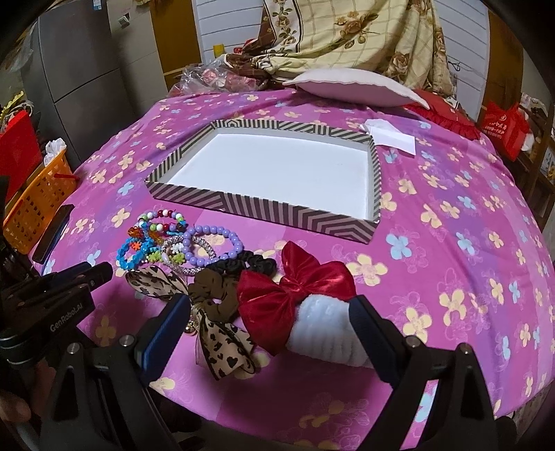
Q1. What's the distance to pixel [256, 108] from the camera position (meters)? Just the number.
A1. 0.518

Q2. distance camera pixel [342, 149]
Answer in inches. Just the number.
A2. 14.0

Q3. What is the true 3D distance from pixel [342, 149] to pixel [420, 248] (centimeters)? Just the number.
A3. 23.3

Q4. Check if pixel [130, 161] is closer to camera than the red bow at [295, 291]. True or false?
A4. False.

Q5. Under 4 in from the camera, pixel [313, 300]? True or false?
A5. False.

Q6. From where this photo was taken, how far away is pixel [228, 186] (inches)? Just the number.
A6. 12.1

